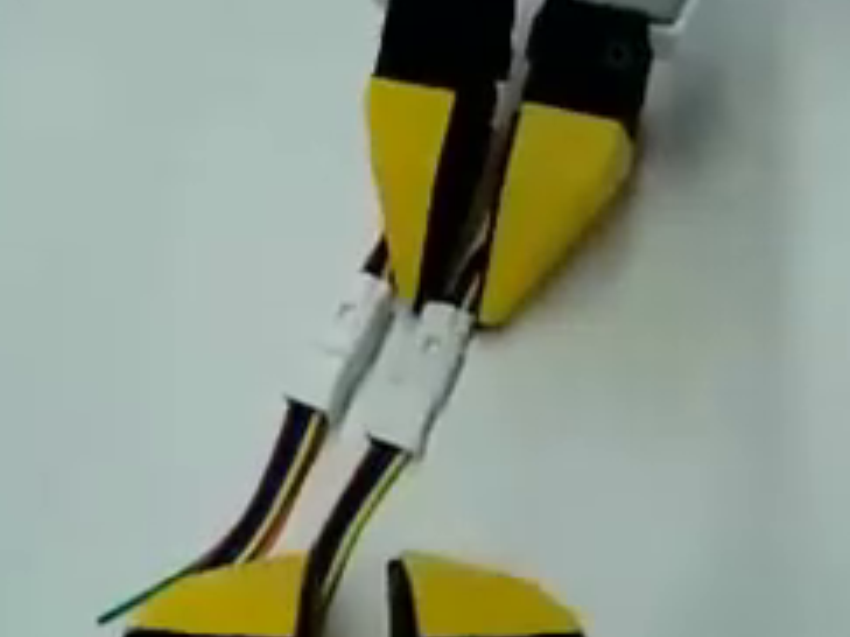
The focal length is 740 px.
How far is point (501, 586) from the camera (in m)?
0.097
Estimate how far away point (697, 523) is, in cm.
11.3
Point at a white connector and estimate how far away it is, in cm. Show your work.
Pixel: (421, 362)
Edge pixels: (383, 442), (447, 306)
Size in pixels = √((447 − 383)² + (442 − 306)²) = 150 px
Physical size ≈ 3.2 cm
Distance from the camera = focal length × physical size ÷ size in pixels = 740 × 3.2 ÷ 150 = 15.8 cm
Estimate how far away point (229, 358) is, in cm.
16.8
